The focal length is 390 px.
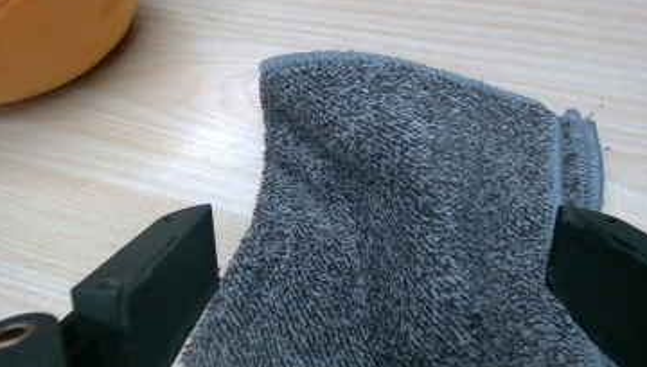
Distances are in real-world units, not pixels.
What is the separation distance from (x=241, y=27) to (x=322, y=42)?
0.049 meters

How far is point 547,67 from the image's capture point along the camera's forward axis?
0.194 m

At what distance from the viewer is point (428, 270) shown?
0.119 metres

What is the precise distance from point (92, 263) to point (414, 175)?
138 mm

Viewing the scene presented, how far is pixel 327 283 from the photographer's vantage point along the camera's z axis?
0.135 meters

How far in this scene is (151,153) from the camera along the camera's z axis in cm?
19.2

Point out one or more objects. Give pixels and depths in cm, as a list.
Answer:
- towel (416, 196): 12.6 cm

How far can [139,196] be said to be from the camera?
182mm

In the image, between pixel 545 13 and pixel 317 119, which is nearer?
pixel 317 119

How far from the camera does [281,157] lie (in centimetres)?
16.0

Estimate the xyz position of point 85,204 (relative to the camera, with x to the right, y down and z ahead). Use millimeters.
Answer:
(-108, 10, 183)

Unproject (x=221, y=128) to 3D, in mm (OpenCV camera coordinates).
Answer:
(-49, -27, 195)

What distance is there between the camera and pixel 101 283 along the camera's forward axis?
0.063m

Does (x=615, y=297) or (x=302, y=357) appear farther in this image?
(x=302, y=357)

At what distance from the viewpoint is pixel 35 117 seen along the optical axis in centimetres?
21.1

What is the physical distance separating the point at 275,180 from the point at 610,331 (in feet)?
0.382

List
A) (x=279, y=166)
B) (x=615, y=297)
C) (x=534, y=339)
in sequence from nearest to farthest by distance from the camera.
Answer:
1. (x=615, y=297)
2. (x=534, y=339)
3. (x=279, y=166)

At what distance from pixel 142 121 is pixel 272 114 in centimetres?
7.8
